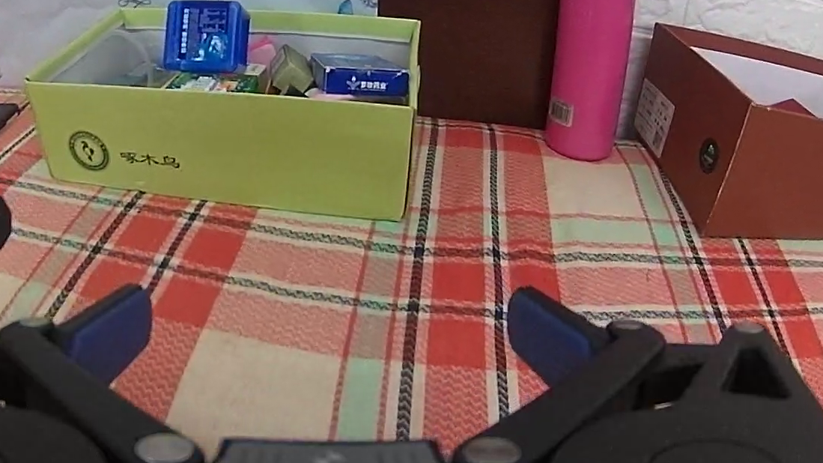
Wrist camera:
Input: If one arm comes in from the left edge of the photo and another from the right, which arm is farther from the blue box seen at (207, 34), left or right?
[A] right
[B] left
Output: [A]
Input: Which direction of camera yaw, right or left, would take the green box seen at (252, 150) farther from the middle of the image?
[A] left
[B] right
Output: [B]
